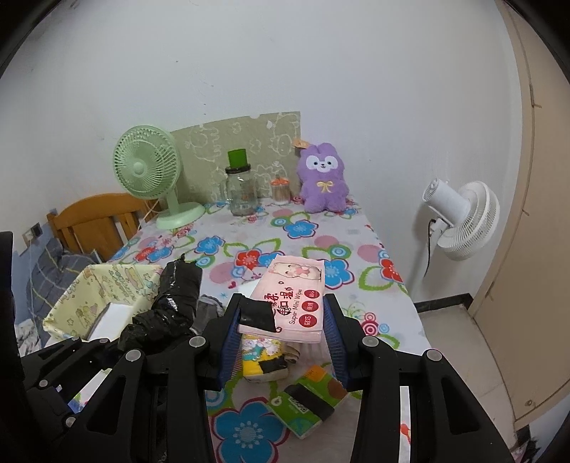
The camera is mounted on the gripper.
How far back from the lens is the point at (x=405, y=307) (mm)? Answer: I'd estimate 289 mm.
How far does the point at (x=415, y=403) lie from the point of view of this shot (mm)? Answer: About 53 mm.
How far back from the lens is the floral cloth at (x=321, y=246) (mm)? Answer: It's about 453 mm away.
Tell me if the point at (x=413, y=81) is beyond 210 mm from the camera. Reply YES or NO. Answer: YES
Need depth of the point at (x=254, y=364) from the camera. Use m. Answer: Roughly 0.22 m.
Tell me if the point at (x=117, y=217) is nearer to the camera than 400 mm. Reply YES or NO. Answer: NO
